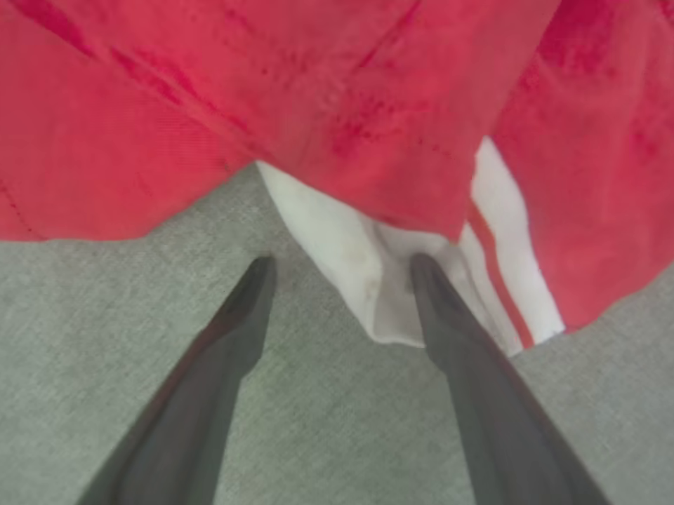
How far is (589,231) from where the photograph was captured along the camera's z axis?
0.086 metres

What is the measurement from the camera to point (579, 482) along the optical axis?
0.157 feet

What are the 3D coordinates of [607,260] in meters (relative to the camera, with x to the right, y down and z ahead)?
(0.075, 0.002, 0.089)

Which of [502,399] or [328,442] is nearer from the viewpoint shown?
[502,399]

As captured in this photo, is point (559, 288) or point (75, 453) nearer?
point (559, 288)

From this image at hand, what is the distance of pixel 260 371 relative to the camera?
110mm

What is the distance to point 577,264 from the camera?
90 mm

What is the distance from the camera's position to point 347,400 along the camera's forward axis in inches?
4.30

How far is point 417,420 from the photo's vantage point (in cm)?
10.9

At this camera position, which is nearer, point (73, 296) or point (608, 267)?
point (608, 267)

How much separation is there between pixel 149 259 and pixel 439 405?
102 millimetres

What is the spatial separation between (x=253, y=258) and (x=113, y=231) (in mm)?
38

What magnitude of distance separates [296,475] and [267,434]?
1.7 cm

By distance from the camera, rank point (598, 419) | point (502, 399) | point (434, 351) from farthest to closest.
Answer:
point (598, 419)
point (434, 351)
point (502, 399)

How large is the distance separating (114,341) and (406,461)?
0.102 metres

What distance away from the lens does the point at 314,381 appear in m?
0.109

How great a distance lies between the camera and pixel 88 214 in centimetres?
9.2

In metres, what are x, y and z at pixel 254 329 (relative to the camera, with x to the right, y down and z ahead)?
(-0.020, 0.018, 0.085)

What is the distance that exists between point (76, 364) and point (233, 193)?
0.258 ft

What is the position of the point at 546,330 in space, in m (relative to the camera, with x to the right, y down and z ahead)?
(0.061, 0.023, 0.097)

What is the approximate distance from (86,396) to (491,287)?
0.135 meters

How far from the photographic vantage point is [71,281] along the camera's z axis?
11.4 centimetres

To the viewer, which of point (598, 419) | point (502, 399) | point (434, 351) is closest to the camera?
point (502, 399)
